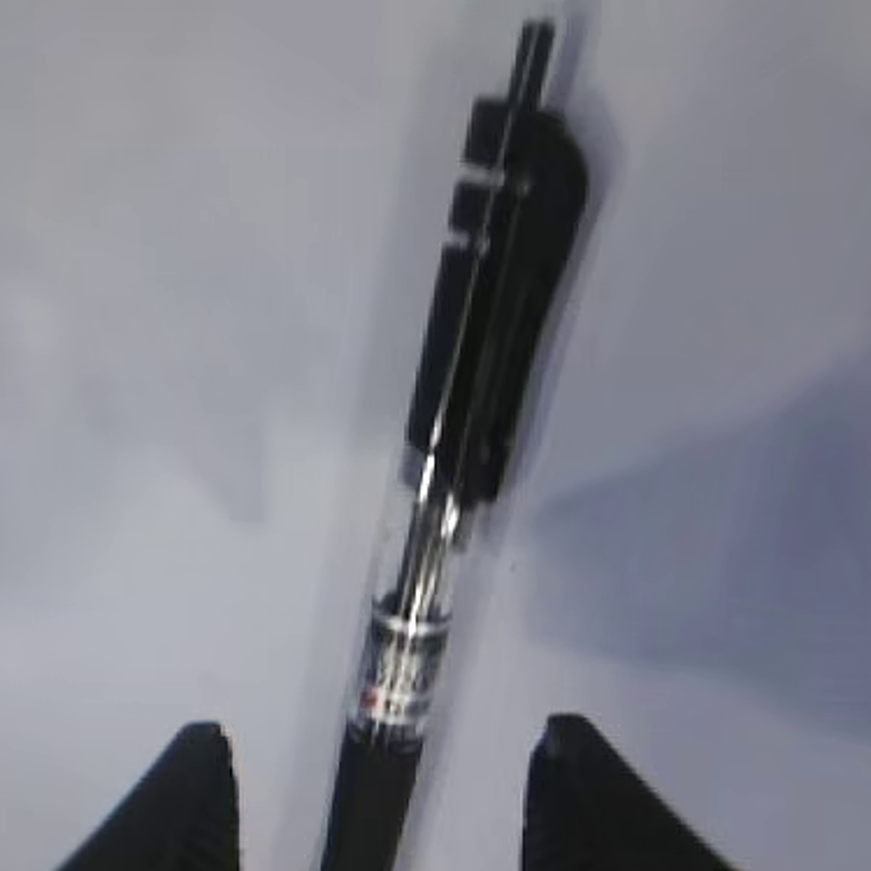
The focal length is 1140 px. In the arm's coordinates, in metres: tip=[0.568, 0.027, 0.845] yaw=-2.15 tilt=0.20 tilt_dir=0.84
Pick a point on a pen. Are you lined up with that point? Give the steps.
Pen: at (521, 191)
Going straight down, the gripper lands at: (421, 589)
Offset right in the picture ≈ 0.011 m
Offset up in the picture ≈ 0.053 m
Picture right, in the arm's axes = (cos(yaw), sin(yaw)) = (cos(-2.15), sin(-2.15)) = (-0.547, -0.837)
Picture up, in the arm's axes = (-sin(yaw), cos(yaw)) = (0.837, -0.547)
Move = offset right × picture right + offset up × picture up = 0.011 × (-0.547, -0.837) + 0.053 × (0.837, -0.547) = (0.038, -0.038) m
Target = tip + move = (0.568, 0.027) + (0.038, -0.038) = (0.606, -0.011) m
Distance to move = √(0.038² + (-0.038)²) = 0.054 m
Lined up (within 0.02 m)? 0.054 ≥ 0.02, so no
